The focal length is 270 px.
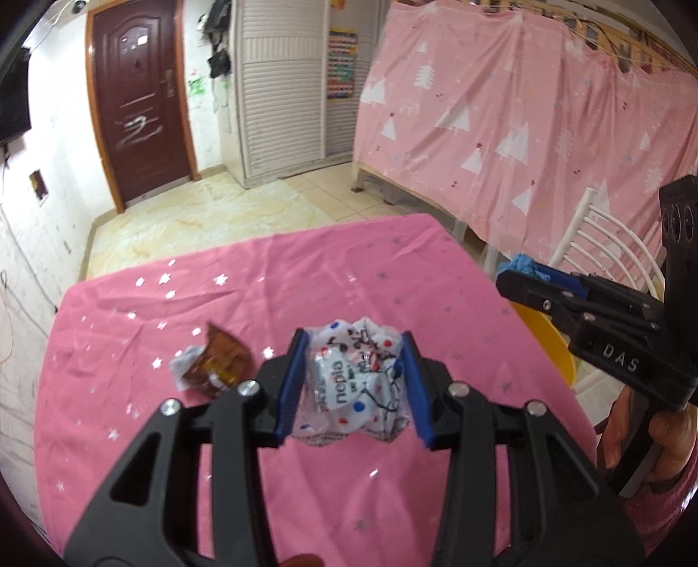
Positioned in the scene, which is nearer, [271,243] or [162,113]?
[271,243]

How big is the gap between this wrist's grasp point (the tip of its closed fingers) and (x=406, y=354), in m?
0.038

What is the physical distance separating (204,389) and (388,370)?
14.3 centimetres

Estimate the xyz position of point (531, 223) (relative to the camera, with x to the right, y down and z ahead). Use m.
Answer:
(0.884, -0.260, 1.105)

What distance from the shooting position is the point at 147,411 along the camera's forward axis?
15.5 centimetres

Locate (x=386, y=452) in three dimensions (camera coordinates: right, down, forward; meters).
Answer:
(0.024, 0.126, 0.160)

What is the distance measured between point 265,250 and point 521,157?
131.8 cm

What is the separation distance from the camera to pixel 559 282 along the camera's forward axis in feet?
0.466

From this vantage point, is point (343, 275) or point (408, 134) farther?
point (408, 134)

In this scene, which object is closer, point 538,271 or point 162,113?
point 538,271

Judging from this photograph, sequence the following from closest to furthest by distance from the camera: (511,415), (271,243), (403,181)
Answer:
(511,415) < (271,243) < (403,181)

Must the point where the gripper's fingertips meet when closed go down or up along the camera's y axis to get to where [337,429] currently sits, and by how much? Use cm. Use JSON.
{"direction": "down", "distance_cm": 2.3}

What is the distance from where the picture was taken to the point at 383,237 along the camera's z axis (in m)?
0.342

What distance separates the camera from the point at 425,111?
1.312 metres

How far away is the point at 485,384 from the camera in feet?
0.661

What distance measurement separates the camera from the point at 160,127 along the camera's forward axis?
1.629 meters

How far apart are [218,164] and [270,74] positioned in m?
1.100

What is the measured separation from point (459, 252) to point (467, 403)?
0.970 ft

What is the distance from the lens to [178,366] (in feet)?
0.558

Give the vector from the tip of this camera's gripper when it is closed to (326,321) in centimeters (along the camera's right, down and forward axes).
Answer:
(-2.4, 0.8, 11.5)

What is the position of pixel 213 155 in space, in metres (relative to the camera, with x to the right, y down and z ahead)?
(-1.339, -1.161, 2.158)

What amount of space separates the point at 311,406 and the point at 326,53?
94.32 inches

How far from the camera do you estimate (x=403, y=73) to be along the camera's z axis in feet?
4.255

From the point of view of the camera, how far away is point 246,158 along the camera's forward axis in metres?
1.841

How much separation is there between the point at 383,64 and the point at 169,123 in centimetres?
184.2

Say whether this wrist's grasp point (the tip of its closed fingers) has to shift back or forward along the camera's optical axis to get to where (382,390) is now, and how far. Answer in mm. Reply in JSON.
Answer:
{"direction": "back", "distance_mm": 36}

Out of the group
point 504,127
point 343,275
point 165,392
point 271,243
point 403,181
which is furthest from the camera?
point 403,181
